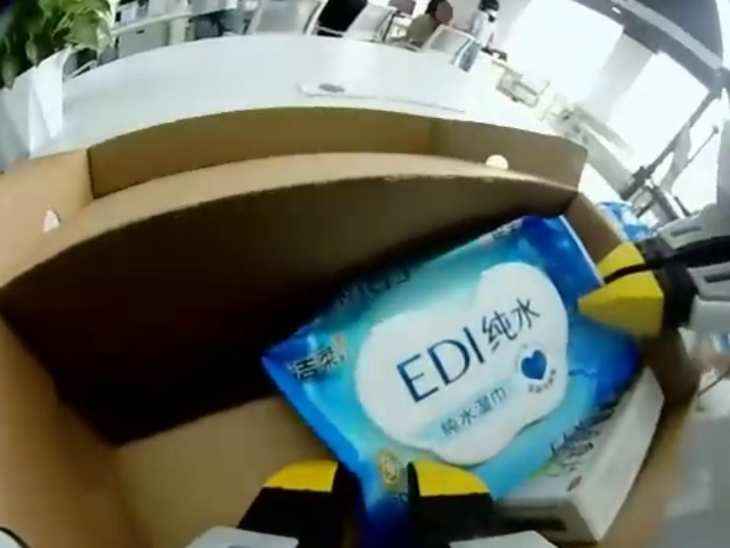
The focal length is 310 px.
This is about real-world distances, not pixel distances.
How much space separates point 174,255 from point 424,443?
0.353ft

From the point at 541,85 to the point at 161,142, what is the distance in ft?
14.760

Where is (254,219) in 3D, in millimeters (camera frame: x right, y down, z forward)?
(-31, -16, 82)

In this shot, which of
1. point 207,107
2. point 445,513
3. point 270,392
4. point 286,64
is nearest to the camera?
point 445,513

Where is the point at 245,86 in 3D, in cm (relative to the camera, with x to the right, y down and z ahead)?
(-16.5, -26.6, 34.7)

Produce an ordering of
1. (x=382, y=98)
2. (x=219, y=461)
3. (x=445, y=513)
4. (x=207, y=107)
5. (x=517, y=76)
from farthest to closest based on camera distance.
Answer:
(x=517, y=76) > (x=382, y=98) > (x=207, y=107) > (x=219, y=461) > (x=445, y=513)

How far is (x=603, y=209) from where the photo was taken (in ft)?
1.018

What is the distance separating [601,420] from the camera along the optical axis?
4.12 inches

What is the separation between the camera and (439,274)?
13.3 centimetres

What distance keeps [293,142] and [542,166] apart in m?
0.186

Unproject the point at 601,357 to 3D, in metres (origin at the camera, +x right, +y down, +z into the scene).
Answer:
(0.121, 0.038, 0.119)

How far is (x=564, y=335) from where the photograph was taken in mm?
127

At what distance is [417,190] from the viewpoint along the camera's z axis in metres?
0.105

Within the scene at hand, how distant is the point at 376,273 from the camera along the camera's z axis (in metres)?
0.130

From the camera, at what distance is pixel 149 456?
9.2cm

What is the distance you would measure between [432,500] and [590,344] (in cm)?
11.5

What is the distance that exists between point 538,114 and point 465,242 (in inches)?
193.52

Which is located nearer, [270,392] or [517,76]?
[270,392]

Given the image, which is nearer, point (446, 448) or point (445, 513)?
point (445, 513)

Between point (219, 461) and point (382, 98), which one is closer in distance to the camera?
point (219, 461)

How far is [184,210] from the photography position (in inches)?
2.69

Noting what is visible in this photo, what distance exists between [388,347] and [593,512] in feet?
0.349

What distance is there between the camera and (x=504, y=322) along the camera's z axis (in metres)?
0.126
